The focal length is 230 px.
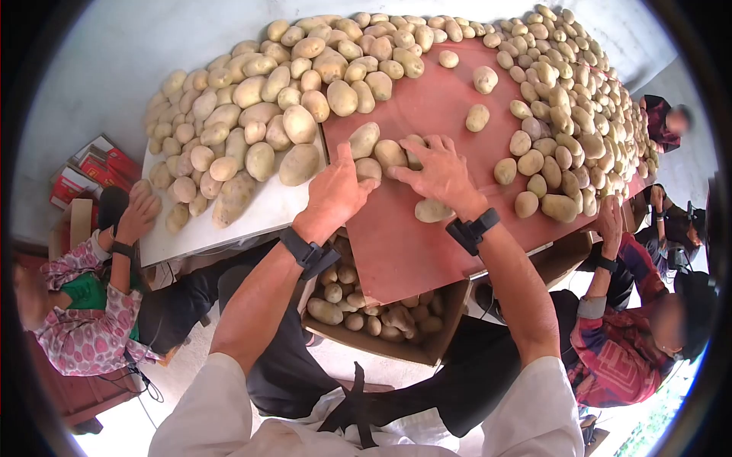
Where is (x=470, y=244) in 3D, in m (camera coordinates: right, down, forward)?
(0.165, 0.021, 0.348)

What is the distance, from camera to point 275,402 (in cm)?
32.4

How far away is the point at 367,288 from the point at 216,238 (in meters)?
0.334

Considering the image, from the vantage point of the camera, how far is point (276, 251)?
0.291 metres

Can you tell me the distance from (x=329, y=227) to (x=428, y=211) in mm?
182

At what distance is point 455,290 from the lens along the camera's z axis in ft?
2.015

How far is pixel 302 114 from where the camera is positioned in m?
0.380

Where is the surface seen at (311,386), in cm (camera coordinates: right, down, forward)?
(-10.2, 28.5, 35.3)

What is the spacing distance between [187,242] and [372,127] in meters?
0.466

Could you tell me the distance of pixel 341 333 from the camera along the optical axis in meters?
0.596

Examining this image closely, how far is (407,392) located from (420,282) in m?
0.254

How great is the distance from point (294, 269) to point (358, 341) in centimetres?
39.0

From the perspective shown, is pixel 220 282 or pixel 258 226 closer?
pixel 220 282

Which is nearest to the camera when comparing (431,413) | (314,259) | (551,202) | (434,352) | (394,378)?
(314,259)

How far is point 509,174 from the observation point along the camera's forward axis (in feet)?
1.349

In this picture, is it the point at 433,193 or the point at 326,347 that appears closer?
the point at 433,193

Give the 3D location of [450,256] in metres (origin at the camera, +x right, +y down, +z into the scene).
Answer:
(0.161, 0.048, 0.428)

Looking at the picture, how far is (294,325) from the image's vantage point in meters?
0.424

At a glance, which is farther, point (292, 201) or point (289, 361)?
point (292, 201)

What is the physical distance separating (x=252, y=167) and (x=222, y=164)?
0.061 meters

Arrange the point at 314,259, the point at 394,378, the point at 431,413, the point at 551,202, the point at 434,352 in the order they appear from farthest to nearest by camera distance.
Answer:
the point at 394,378 → the point at 434,352 → the point at 551,202 → the point at 431,413 → the point at 314,259

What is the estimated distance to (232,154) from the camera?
40.1cm

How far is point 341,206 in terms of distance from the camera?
31.4 cm
